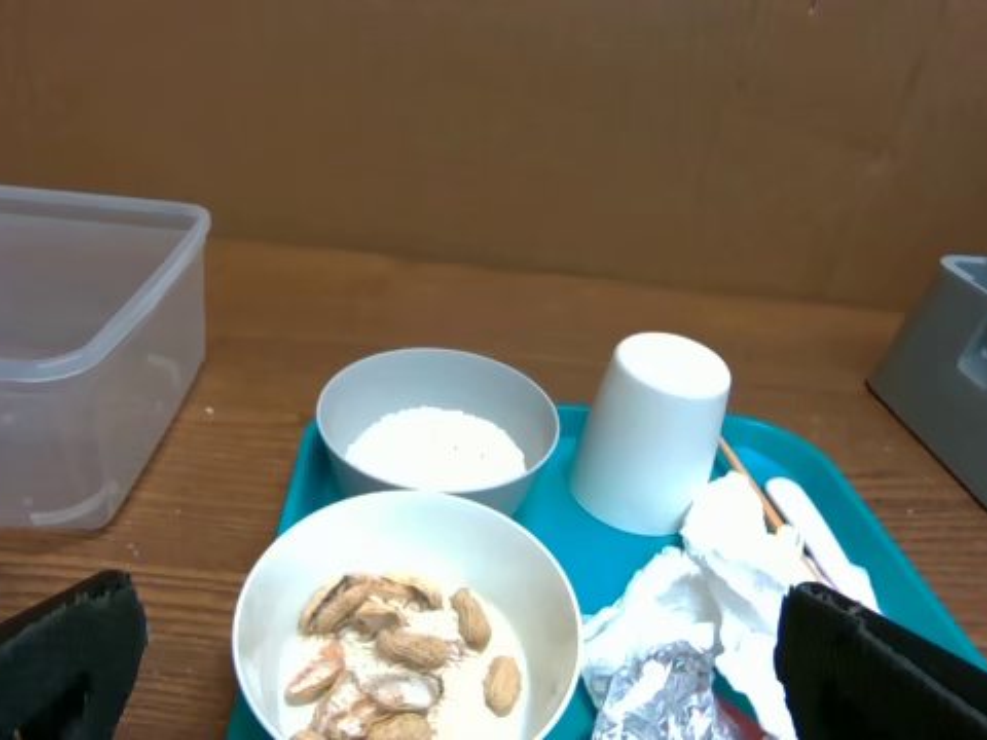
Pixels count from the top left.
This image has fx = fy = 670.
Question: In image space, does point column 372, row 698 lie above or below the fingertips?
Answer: Point column 372, row 698 appears below the fingertips in the image.

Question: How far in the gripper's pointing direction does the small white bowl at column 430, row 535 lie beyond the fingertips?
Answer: 15.2 centimetres more.

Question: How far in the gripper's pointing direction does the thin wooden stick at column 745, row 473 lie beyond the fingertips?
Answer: 22.4 centimetres more.

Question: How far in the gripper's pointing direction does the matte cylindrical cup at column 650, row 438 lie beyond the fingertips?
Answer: 19.9 centimetres more.

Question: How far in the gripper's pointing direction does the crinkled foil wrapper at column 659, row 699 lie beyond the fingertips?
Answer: 8.8 centimetres more.

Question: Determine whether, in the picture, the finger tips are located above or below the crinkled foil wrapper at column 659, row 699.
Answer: In the picture, the finger tips are above the crinkled foil wrapper at column 659, row 699.

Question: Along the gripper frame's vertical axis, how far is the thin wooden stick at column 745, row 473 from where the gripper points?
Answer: The TCP, moving up or down in the gripper frame to center on the thin wooden stick at column 745, row 473, needs to go 13.2 centimetres down.

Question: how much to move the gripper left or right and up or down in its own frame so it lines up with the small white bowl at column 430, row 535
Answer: Aligning the claw with the small white bowl at column 430, row 535 in the end effector's frame takes 1.3 centimetres to the left and 11.4 centimetres down.

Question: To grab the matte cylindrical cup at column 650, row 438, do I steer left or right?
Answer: Easy: right.

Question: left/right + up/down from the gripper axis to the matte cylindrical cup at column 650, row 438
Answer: It's 8.9 centimetres to the right and 9.5 centimetres down in the gripper's frame.

